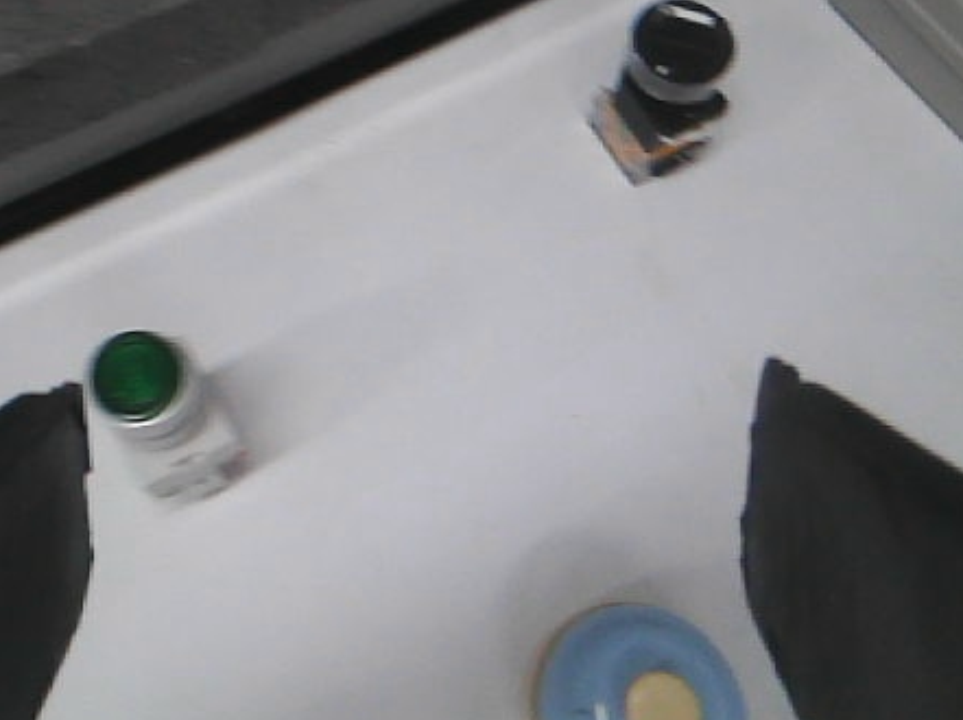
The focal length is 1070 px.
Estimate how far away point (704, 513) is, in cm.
34.3
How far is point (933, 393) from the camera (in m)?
0.366
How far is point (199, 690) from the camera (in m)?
0.312
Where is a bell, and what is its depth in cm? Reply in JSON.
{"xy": [643, 703], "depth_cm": 28.0}
